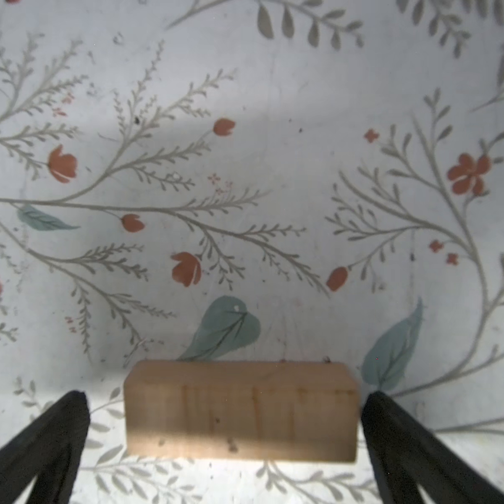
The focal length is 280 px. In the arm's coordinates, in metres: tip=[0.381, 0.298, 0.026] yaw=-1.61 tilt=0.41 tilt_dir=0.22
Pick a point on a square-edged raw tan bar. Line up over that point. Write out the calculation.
Square-edged raw tan bar: pixel (241, 410)
Where the gripper would land: (223, 406)
Error right in the picture ≈ 0.007 m
Error up in the picture ≈ 0.001 m
Picture right, in the arm's axes = (cos(yaw), sin(yaw)) = (cos(-1.61), sin(-1.61)) = (-0.039, -0.999)
Picture up, in the arm's axes = (-sin(yaw), cos(yaw)) = (0.999, -0.039)
Move = error right · picture right + error up · picture up = 0.007 · (-0.039, -0.999) + 0.001 · (0.999, -0.039) = (0.001, -0.007) m
Target = tip + move = (0.381, 0.298) + (0.001, -0.007) = (0.382, 0.291) m
Length of the move = √(0.001² + (-0.007)²) = 0.007 m
Lined up to begin with (within 0.02 m)? 0.007 < 0.02, so yes
